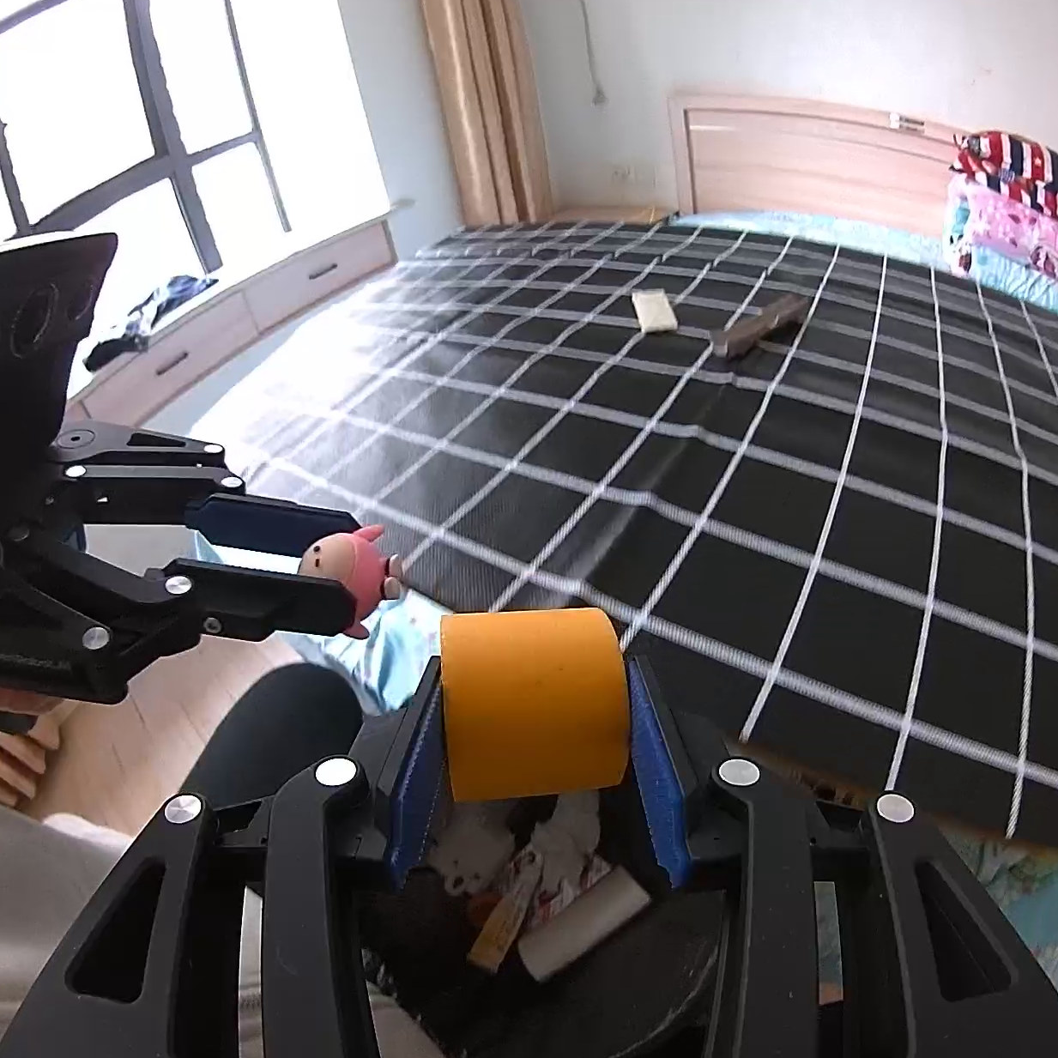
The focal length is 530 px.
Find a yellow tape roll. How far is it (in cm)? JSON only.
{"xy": [537, 702], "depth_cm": 10.7}
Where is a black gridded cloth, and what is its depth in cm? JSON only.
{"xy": [928, 543], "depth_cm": 16.9}
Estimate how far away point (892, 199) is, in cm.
120.2
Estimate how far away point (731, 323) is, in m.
0.31
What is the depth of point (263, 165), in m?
1.49
